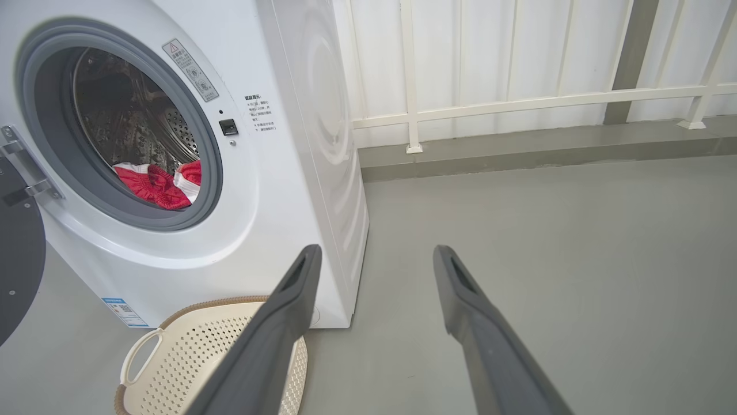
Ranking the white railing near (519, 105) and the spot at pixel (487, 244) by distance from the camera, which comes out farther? the white railing near (519, 105)
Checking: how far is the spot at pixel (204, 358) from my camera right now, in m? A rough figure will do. 0.60 metres
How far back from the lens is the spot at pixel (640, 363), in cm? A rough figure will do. 47 centimetres
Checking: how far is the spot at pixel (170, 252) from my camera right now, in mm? 560 millimetres
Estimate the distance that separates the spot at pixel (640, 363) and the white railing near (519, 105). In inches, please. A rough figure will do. 39 inches
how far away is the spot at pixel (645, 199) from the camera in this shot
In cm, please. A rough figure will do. 82 centimetres
